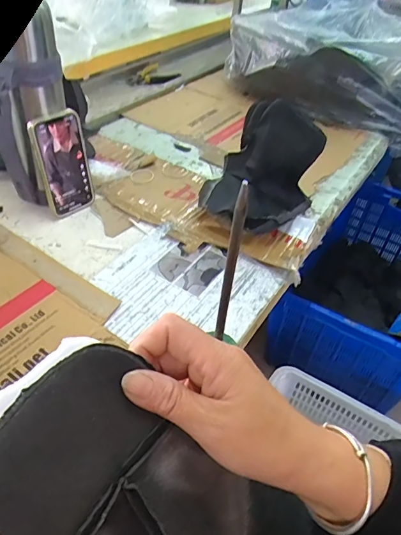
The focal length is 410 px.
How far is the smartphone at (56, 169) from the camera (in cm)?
62.5
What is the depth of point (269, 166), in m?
0.56
